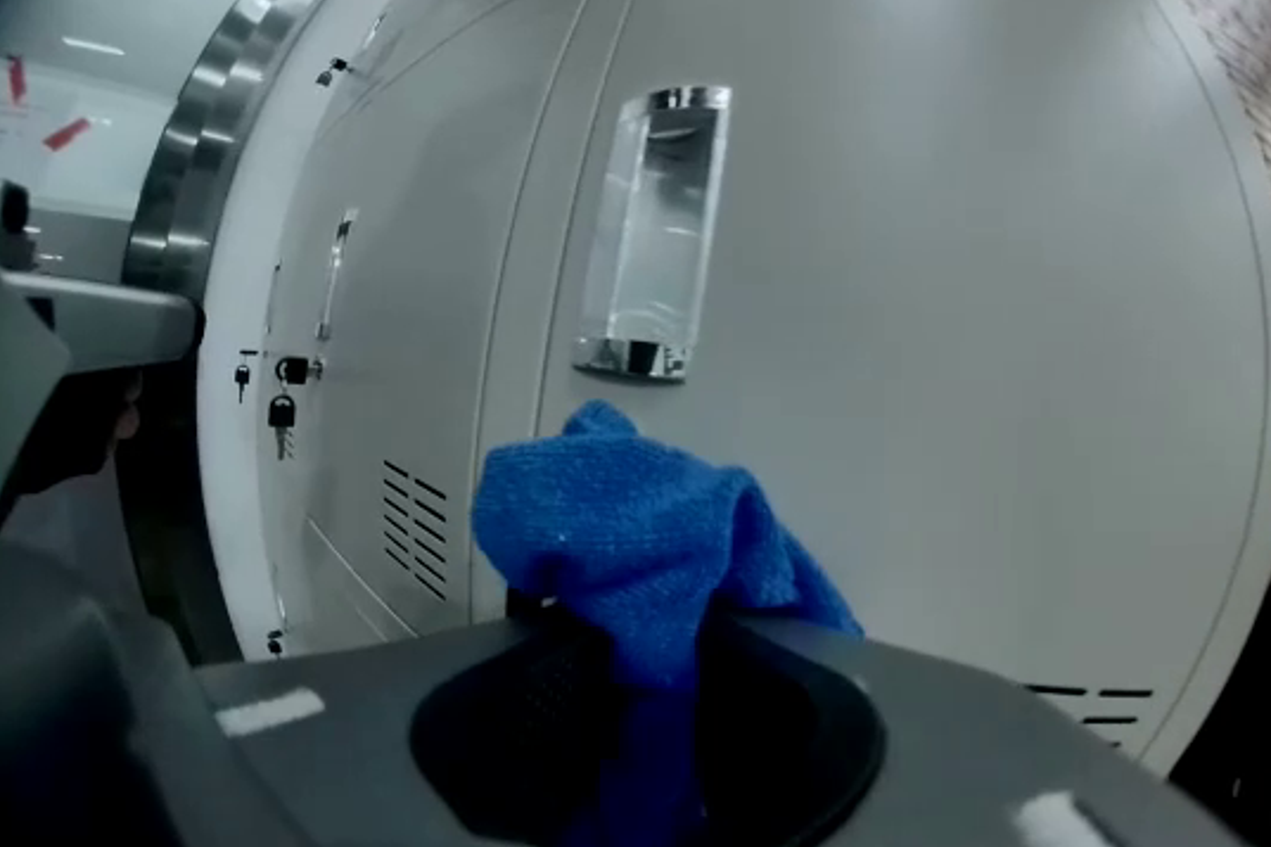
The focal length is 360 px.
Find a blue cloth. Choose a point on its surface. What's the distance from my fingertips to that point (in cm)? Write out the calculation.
Where the fingertips would meet: pixel (636, 586), depth ≈ 10.7 cm
Blue cloth: pixel (622, 525), depth ≈ 7.3 cm
Ahead = object depth − fingertip depth = 7.3 − 10.7 = -3.4 cm
Right of the fingertips ≈ -0.1 cm
Down from the fingertips ≈ -3.0 cm
Distance = √(ahead² + right² + down²) = √((-3.4)² + (-0.1)² + (-3.0)²) = 4.5 cm
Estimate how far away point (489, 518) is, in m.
0.08
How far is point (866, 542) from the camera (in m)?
0.08
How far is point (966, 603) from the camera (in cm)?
7.0
